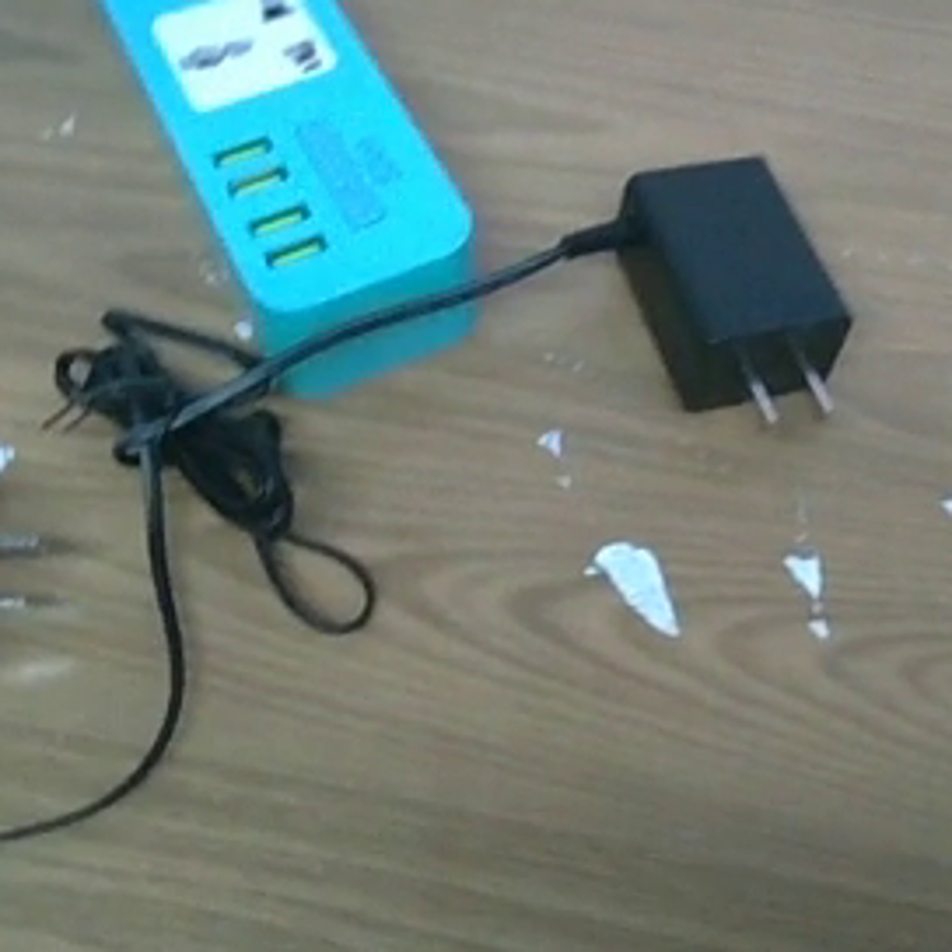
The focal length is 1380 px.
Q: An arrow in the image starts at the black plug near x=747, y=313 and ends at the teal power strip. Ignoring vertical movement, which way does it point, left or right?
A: left
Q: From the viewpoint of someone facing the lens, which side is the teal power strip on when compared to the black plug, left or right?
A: right
